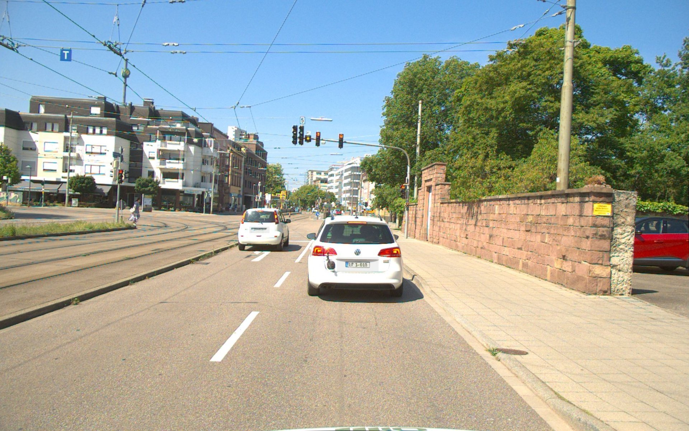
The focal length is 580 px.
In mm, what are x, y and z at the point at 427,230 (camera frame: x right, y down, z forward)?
(4309, 972, 32263)

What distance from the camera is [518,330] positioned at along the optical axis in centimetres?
771

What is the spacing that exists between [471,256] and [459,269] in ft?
15.5

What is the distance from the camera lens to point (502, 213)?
56.2 feet

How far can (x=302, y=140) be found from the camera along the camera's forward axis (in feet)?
115

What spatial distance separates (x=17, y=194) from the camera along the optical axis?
7693cm

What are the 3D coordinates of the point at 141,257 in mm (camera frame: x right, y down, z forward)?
(-6028, 1252, 16736)

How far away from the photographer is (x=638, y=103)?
118 ft

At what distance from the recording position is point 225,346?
6.64 m

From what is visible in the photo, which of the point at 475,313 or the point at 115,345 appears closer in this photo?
the point at 115,345

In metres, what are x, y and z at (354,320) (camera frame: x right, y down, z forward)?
(0.06, 1.49, 8.30)

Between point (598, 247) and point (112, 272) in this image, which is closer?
point (598, 247)

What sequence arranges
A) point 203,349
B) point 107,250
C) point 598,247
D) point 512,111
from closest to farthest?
point 203,349 < point 598,247 < point 107,250 < point 512,111

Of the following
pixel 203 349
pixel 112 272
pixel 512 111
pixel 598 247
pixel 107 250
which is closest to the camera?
pixel 203 349

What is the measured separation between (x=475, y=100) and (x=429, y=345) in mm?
30351

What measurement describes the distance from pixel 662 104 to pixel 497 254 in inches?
867

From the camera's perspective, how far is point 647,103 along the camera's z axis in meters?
36.5

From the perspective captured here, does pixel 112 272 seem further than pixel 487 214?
No

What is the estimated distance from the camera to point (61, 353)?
6.10 metres

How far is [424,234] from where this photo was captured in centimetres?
3223

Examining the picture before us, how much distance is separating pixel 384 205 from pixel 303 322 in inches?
2569

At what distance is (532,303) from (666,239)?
8.95m

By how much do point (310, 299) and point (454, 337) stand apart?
11.7 ft
